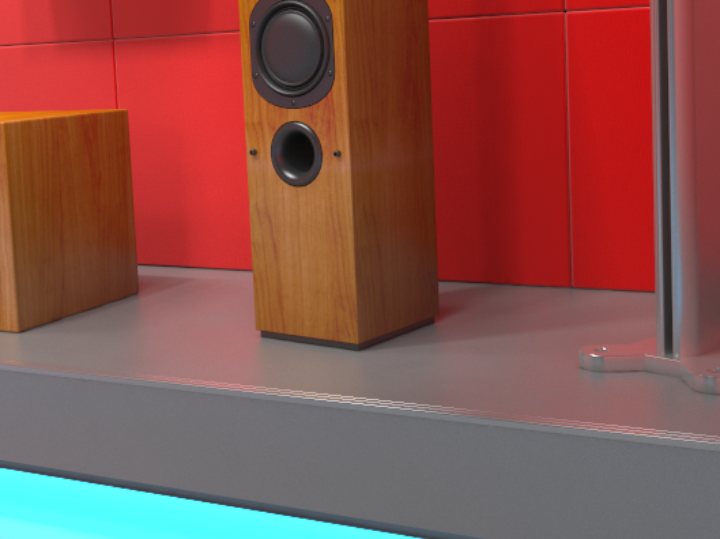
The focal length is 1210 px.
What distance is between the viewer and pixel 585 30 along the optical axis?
7.01 ft

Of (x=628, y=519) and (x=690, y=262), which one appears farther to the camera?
(x=690, y=262)

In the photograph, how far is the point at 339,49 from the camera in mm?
1752

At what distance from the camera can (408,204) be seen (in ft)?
6.27

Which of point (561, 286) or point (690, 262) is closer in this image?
point (690, 262)

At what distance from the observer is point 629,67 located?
6.95 ft

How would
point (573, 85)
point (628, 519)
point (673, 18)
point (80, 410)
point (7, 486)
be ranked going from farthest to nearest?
point (573, 85)
point (7, 486)
point (80, 410)
point (673, 18)
point (628, 519)

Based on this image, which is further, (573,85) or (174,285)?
(174,285)

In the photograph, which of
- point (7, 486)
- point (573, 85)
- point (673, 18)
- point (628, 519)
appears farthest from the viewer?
point (573, 85)

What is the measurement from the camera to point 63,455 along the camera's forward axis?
5.89 ft

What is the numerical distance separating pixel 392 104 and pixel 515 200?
0.48 metres

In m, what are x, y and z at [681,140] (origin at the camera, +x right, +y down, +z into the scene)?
(0.42, -0.17, 1.60)

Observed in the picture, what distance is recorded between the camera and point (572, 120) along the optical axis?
218cm

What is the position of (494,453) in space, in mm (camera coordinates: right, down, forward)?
(161, 220, 1489)

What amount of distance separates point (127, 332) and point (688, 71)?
0.99m

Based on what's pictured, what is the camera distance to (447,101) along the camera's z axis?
7.46 ft

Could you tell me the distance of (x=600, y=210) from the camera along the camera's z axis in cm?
219

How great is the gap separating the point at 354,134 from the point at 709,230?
513 millimetres

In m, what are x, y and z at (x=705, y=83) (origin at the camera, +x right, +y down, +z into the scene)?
(0.45, -0.25, 1.61)

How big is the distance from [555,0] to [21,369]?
44.1 inches

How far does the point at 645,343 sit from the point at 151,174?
125 cm

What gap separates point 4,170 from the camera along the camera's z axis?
198 centimetres

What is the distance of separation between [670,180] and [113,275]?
109 cm
